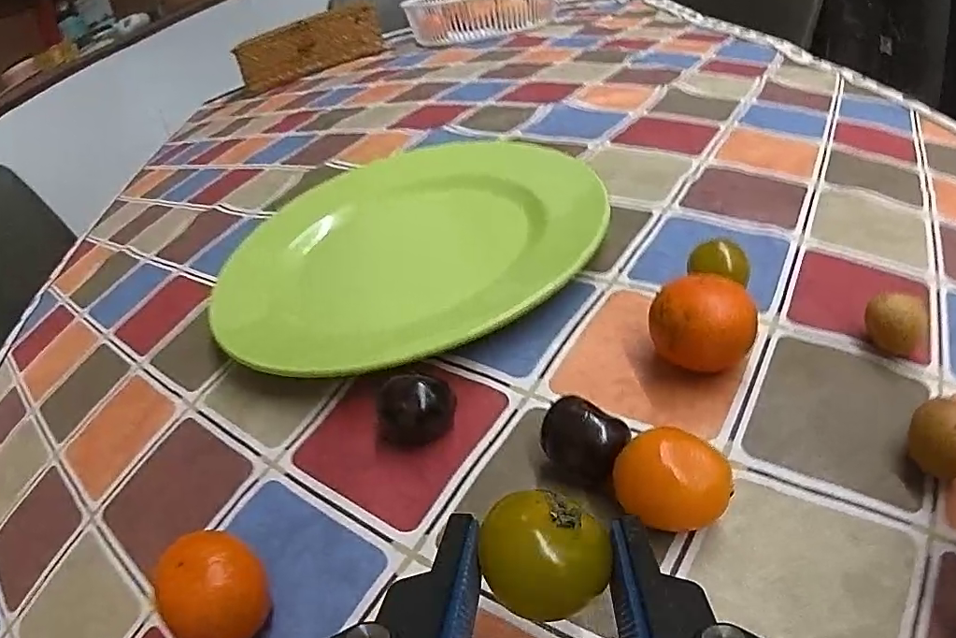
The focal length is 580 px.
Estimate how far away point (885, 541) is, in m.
0.154
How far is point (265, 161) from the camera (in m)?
0.491
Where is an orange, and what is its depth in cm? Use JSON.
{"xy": [210, 584], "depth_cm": 14.2}
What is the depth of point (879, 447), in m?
0.178
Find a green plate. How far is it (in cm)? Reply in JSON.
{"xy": [412, 254], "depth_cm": 29.7}
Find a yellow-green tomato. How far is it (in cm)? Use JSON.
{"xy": [542, 550], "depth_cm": 10.7}
